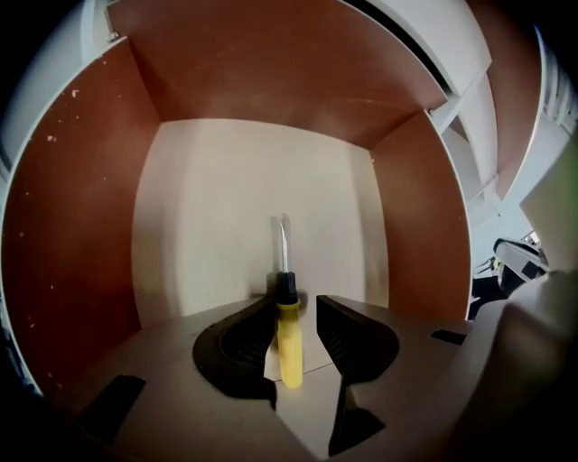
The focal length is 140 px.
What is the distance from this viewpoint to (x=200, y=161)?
0.351 feet

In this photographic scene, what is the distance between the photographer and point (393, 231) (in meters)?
0.140

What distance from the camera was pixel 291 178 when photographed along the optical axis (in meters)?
0.127

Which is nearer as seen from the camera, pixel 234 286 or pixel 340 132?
pixel 234 286

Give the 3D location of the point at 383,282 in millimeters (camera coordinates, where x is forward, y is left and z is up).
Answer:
(137, -105, -61)

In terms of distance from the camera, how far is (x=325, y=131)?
14.5 centimetres

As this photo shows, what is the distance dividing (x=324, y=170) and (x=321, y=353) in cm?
19.2

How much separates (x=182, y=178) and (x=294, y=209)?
10.9 cm

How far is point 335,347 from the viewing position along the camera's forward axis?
0.068m

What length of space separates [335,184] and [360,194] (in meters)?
0.035

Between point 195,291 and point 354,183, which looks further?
point 354,183

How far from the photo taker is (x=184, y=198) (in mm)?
98

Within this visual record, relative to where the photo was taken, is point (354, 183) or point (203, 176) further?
point (354, 183)

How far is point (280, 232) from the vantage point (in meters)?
0.116

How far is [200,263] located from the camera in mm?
95

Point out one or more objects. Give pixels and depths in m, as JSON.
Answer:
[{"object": "screwdriver", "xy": [287, 339], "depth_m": 0.094}]

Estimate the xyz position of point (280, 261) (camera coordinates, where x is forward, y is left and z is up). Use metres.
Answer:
(0.112, 0.010, -0.025)

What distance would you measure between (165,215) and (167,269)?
46 millimetres
